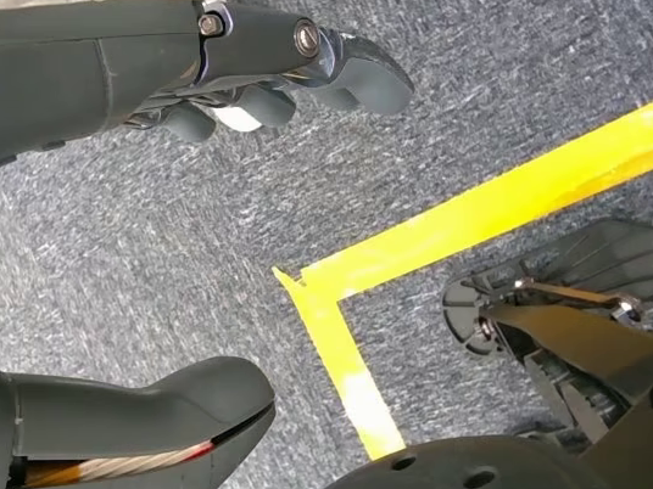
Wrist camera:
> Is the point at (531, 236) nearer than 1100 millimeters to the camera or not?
Yes
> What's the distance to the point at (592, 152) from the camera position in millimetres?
Its depth is about 569 millimeters.
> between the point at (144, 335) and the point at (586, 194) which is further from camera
That would be the point at (144, 335).
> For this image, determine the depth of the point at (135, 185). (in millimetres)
824 millimeters.
